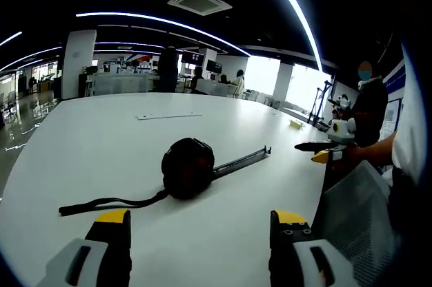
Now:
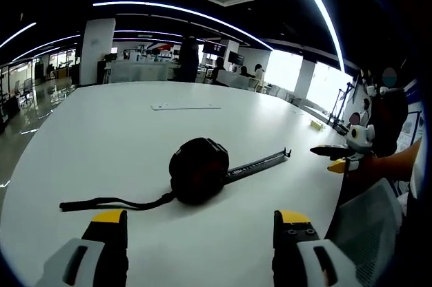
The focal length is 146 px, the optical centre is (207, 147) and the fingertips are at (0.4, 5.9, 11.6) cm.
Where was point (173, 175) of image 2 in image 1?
[165, 174]
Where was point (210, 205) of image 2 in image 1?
[201, 199]
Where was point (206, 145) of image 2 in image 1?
[193, 143]
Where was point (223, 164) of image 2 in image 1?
[210, 161]
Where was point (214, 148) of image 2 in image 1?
[200, 145]
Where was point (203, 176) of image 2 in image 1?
[193, 171]
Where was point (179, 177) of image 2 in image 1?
[171, 175]
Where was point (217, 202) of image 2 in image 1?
[207, 196]
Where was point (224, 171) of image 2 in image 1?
[211, 167]
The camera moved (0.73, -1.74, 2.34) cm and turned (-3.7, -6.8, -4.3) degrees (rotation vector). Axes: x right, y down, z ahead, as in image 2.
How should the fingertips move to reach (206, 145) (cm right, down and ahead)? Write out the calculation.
Same point in image 1: (193, 143)
Lens distortion: small
Corrected for the turn = (193, 143) rotated by (3.7, 6.8, 4.3) degrees = (211, 133)
Disparity in y = 133 - 145 = -12 px
Pixels from centre = 133 - 147 = -14 px
Depth = (focal length * move down - pixels from centre * move ahead) / disparity = (146 * (-1.74) - (-14) * 2.34) / (-12) = (-254.04 - (-32.76)) / (-12) = -221.28 / (-12) = 18.4 cm
Right of the camera = (x - centre x) * depth / focal length = (206 - 207) * 18.4 / 146 = -0.1 cm
Down from the camera = (y - centre y) * depth / focal length = (145 - 147) * 18.4 / 146 = -0.3 cm
Offset = (right, down, depth) - fingertips = (-0.1, -0.3, 18.4) - (0.4, 5.9, 11.6) = (-0.5, -6.2, 6.8) cm
Between the fingers? no
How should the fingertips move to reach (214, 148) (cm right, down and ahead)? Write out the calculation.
Same point in image 1: (200, 145)
Lens distortion: small
Corrected for the turn = (200, 145) rotated by (3.7, 6.8, 4.3) degrees = (218, 136)
Disparity in y = 136 - 148 = -12 px
Pixels from centre = 136 - 147 = -11 px
Depth = (focal length * move down - pixels from centre * move ahead) / disparity = (146 * (-1.74) - (-11) * 2.34) / (-12) = (-254.04 - (-25.74)) / (-12) = -228.3 / (-12) = 19.0 cm
Right of the camera = (x - centre x) * depth / focal length = (214 - 207) * 19.0 / 146 = 0.9 cm
Down from the camera = (y - centre y) * depth / focal length = (148 - 147) * 19.0 / 146 = 0.1 cm
Offset = (right, down, depth) - fingertips = (0.9, 0.1, 19.0) - (0.4, 5.9, 11.6) = (0.5, -5.8, 7.4) cm
Between the fingers? no
